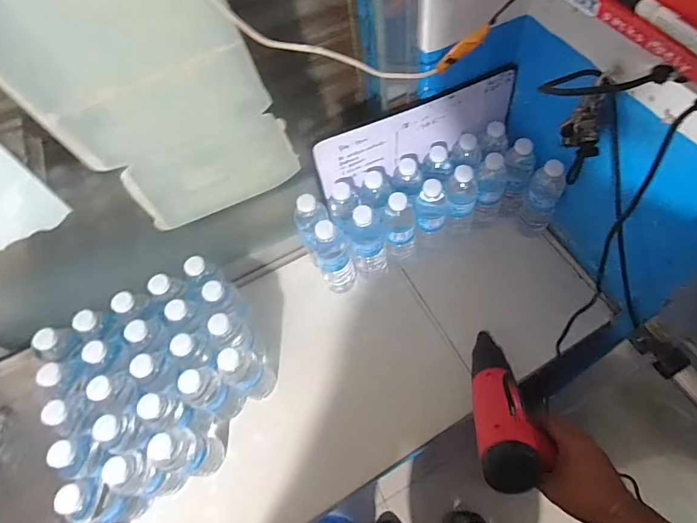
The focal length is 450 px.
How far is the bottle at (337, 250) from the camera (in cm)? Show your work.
Endpoints: (320, 220), (344, 291)
Real size ~ 13.7 cm
Apparent size = sqrt((344 - 320)**2 + (291 - 220)**2) = 75 px
Depth = focal length * real size / apparent size = 450 * 13.7 / 75 = 82.2 cm
